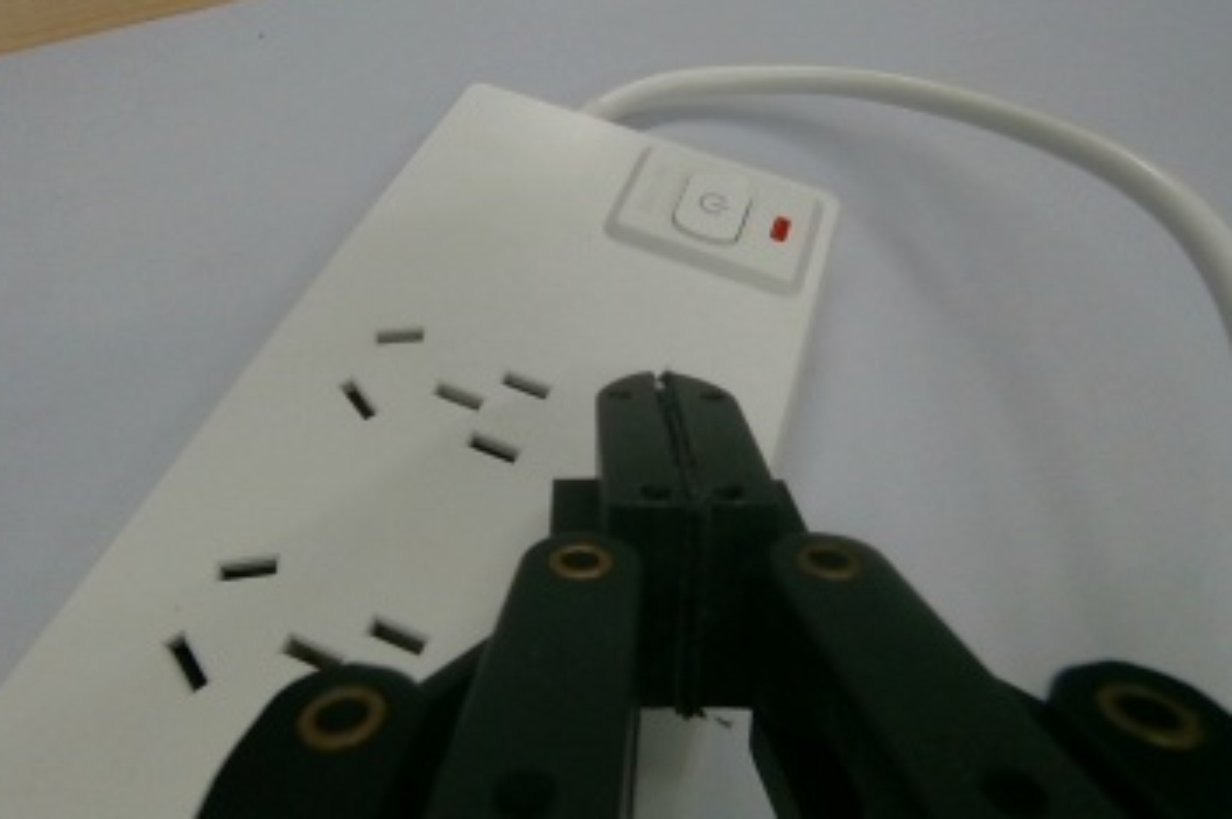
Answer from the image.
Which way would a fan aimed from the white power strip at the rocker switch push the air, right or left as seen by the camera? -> right
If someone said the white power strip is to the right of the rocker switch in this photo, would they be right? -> no
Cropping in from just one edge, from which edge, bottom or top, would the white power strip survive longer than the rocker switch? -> top
